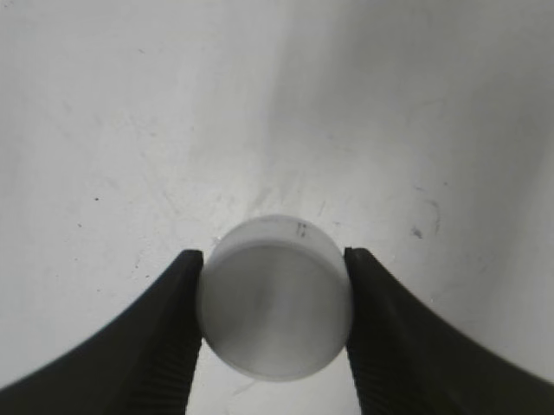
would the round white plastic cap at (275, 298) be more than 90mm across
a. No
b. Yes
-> a
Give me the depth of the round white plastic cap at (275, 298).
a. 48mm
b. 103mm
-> b
